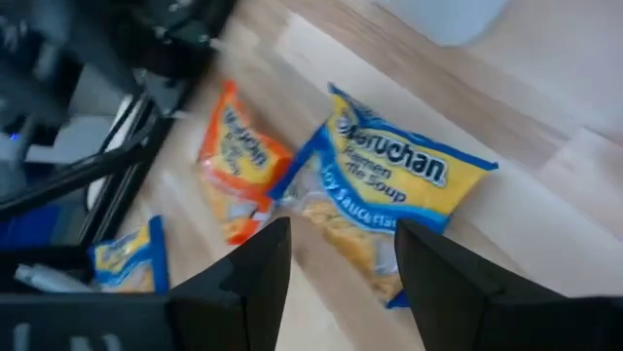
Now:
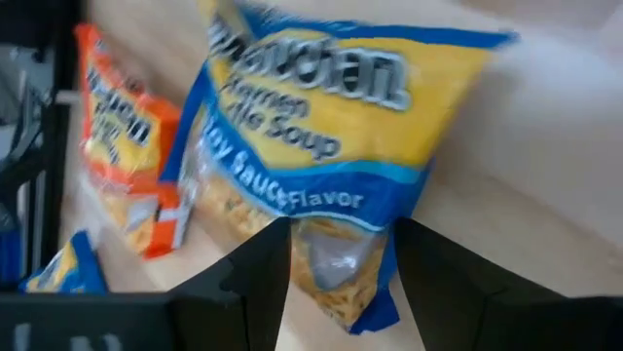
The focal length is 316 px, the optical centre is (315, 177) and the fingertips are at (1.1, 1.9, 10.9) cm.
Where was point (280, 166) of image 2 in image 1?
[371, 201]
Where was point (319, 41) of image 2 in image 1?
[404, 143]
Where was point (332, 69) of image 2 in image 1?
[409, 159]
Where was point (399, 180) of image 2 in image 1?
[435, 221]
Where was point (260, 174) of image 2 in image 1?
[354, 203]
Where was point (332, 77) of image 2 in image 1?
[408, 162]
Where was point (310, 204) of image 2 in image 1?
[383, 225]
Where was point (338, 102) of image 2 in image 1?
[409, 176]
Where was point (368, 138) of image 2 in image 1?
[422, 197]
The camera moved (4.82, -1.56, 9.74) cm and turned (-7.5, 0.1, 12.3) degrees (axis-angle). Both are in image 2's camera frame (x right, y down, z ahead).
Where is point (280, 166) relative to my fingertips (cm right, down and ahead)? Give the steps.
In image 1: (371, 201)
Lens distortion: small
Without the rotation = (371, 201) rotated by (7.5, -0.1, -12.3) degrees = (370, 147)
Disparity in x = 370 - 280 = 90 px
Pixels from centre = 370 - 315 = 55 px
Depth = (focal length * move right - pixels from centre * move ahead) / disparity = (316 * 4.82 - 55 * 9.74) / 90 = (1523.12 - 535.7) / 90 = 987.42 / 90 = 11.0 cm
Right of the camera = (x - centre x) * depth / focal length = (280 - 315) * 11.0 / 316 = -1.2 cm
Down from the camera = (y - centre y) * depth / focal length = (166 - 177) * 11.0 / 316 = -0.4 cm
Offset = (right, down, depth) - fingertips = (-1.2, -0.4, 11.0) - (1.1, 1.9, 10.9) = (-2.3, -2.3, 0.1) cm
Between the fingers? no
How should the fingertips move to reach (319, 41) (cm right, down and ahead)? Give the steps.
In image 1: (404, 143)
Lens distortion: small
Without the rotation = (404, 143) rotated by (7.5, -0.1, -12.3) degrees = (392, 82)
Disparity in x = 392 - 319 = 73 px
Pixels from centre = 392 - 315 = 77 px
Depth = (focal length * move right - pixels from centre * move ahead) / disparity = (316 * 4.82 - 77 * 9.74) / 73 = (1523.12 - 749.98) / 73 = 773.14 / 73 = 10.6 cm
Right of the camera = (x - centre x) * depth / focal length = (319 - 315) * 10.6 / 316 = 0.1 cm
Down from the camera = (y - centre y) * depth / focal length = (41 - 177) * 10.6 / 316 = -4.6 cm
Offset = (right, down, depth) - fingertips = (0.1, -4.6, 10.6) - (1.1, 1.9, 10.9) = (-1.0, -6.5, -0.3) cm
Between the fingers? no
